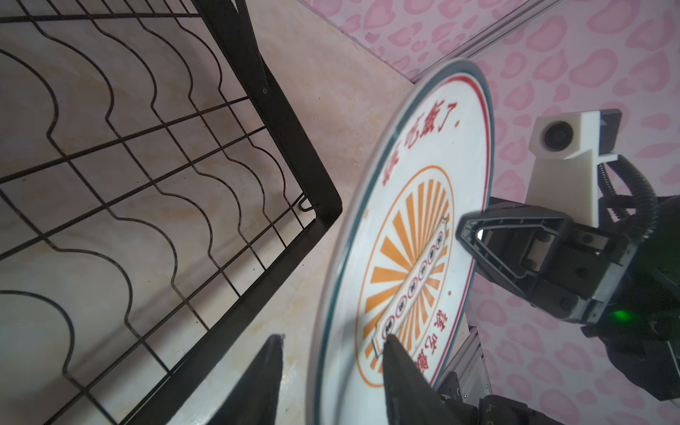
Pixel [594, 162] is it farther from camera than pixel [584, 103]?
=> No
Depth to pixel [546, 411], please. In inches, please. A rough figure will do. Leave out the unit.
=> 24
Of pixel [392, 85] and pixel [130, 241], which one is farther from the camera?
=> pixel [392, 85]
